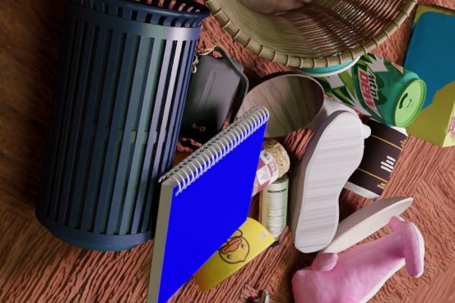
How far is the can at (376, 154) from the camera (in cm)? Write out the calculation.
Edges: (388, 125), (363, 197)
True size ≈ 12.4 cm
Size in the image = √((388 − 363)² + (197 − 125)²) = 76 px
Focal length ≈ 750 px
Distance from the camera = focal length × true size ÷ size in the image = 750 × 12.4 ÷ 76 = 122.4 cm
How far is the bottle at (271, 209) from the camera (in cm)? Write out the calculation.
Edges: (278, 177), (275, 244)
True size ≈ 9.6 cm
Size in the image = √((278 − 275)² + (244 − 177)²) = 67 px
Distance from the camera = focal length × true size ÷ size in the image = 750 × 9.6 ÷ 67 = 107.5 cm
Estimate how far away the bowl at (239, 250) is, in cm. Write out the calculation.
Edges: (264, 226), (203, 291)
True size ≈ 11.8 cm
Size in the image = √((264 − 203)² + (291 − 226)²) = 89 px
Distance from the camera = focal length × true size ÷ size in the image = 750 × 11.8 ÷ 89 = 99.4 cm
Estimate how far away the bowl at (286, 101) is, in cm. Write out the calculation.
Edges: (240, 105), (322, 105)
True size ≈ 10.8 cm
Size in the image = 322 − 240 = 82 px
Distance from the camera = focal length × true size ÷ size in the image = 750 × 10.8 ÷ 82 = 98.8 cm
